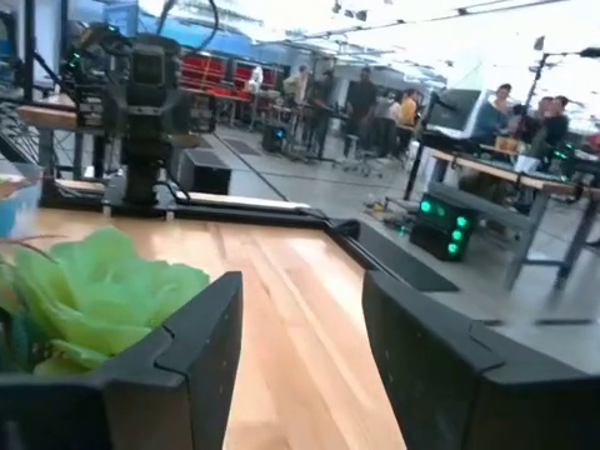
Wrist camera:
distance from the spot at pixel (584,196) to the spot at pixel (525,284)? Answer in m. A rough figure will do.
about 0.8 meters
Give me the depth of the spot at pixel (584,196). Answer in m. A rough figure will do.
about 3.0 meters
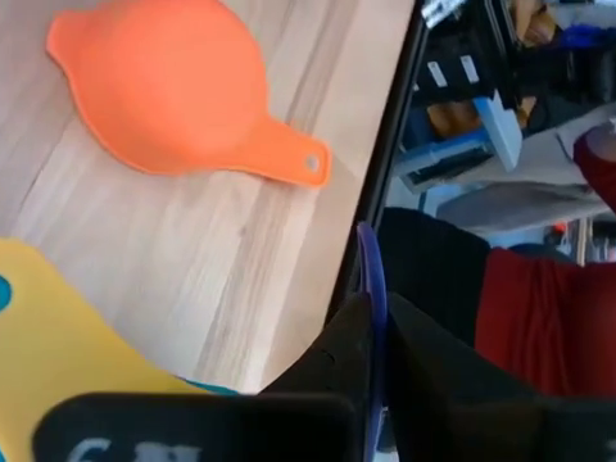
distance from the spot at pixel (530,26) to the spot at pixel (152,277)? Answer in m. A rough figure will do.
about 1.1 meters
Give me the depth of the spot at pixel (329,262). Answer in m. A rough figure will do.
about 0.3 meters
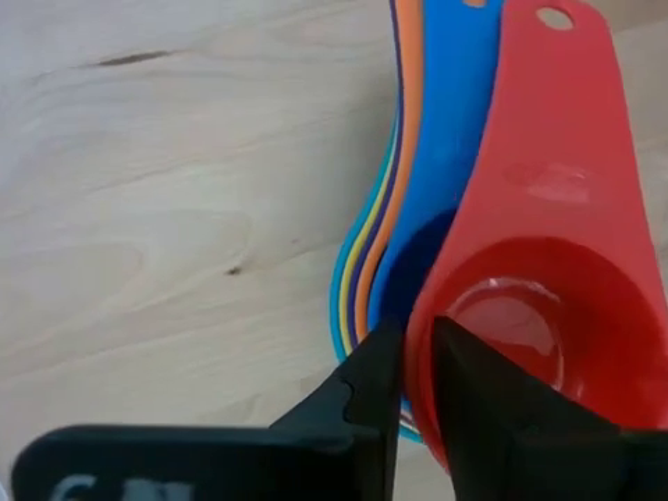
distance from the spot at pixel (35,159) to the spot at pixel (248,88)? Answer in m. A rough figure will do.
about 0.1 meters
Give me the depth of the spot at pixel (103,166). Answer in m. A rough figure will do.
about 0.2 meters
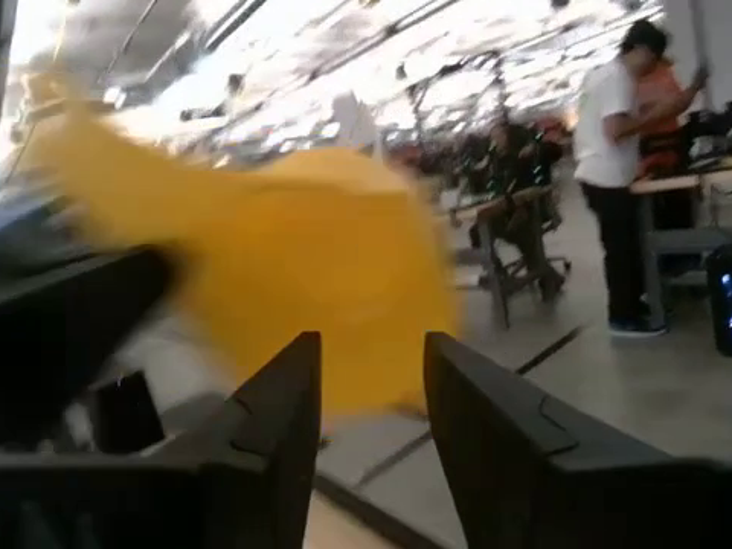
distance from the yellow cup near (288,261) to the spot at pixel (449,38)? Answer in m. A rough figure will do.
about 4.4 meters
Give me the depth of the spot at pixel (633,109). Answer in m. A rough figure will do.
about 2.6 meters
